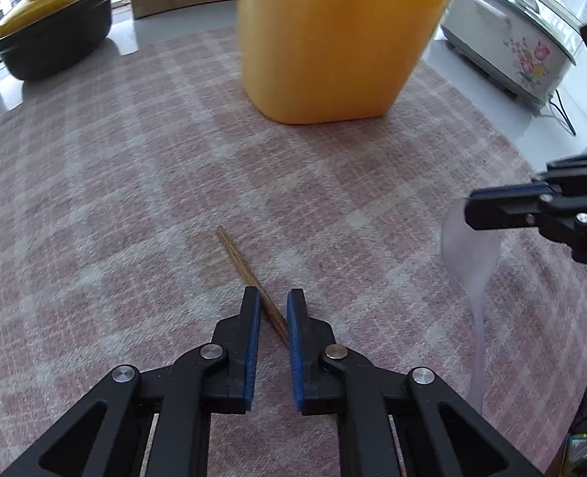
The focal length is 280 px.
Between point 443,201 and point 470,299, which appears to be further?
point 443,201

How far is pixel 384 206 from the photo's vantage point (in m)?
0.17

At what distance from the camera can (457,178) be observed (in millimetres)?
194

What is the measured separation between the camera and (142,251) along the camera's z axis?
13.0 centimetres

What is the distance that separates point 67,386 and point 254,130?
18.9 centimetres

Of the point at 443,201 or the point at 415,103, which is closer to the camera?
the point at 443,201

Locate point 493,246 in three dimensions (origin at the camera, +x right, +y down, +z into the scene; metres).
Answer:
(0.145, 0.008, 0.170)

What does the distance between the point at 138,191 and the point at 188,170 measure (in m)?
0.03

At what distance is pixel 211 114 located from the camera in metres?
0.18

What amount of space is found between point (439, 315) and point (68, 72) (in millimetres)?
389

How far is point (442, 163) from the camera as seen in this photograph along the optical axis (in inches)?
7.81

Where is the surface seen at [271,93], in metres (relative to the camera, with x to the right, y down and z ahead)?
(-0.013, -0.092, 0.164)

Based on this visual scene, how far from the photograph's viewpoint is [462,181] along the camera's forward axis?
193 millimetres

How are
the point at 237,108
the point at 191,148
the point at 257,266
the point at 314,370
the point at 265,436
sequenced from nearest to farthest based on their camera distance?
the point at 314,370 → the point at 265,436 → the point at 257,266 → the point at 191,148 → the point at 237,108

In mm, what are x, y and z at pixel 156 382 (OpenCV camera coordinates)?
(-38, 41, 66)

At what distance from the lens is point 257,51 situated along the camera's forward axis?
0.14 m

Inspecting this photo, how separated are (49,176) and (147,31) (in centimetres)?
23.5

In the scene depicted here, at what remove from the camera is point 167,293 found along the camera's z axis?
4.85 inches

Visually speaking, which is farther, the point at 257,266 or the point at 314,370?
the point at 257,266

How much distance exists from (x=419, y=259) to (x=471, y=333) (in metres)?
0.06

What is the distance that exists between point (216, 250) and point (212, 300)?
2.6cm

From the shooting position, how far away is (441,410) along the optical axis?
2.26 inches

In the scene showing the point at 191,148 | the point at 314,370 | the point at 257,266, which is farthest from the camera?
the point at 191,148
